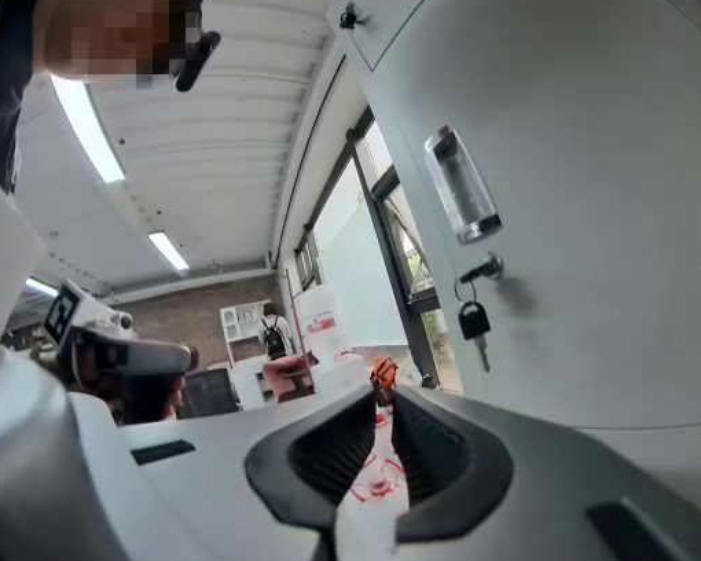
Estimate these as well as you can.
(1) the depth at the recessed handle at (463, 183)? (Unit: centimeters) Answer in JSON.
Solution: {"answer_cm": 14.7}
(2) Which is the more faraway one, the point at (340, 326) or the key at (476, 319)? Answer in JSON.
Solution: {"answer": "point at (340, 326)"}
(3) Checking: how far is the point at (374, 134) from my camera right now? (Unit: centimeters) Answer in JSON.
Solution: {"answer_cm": 147.8}
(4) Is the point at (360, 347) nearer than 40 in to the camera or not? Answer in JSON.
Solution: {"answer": false}
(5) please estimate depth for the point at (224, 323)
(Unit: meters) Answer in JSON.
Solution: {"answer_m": 3.868}
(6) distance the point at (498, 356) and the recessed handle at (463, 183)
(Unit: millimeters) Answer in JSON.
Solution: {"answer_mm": 150}
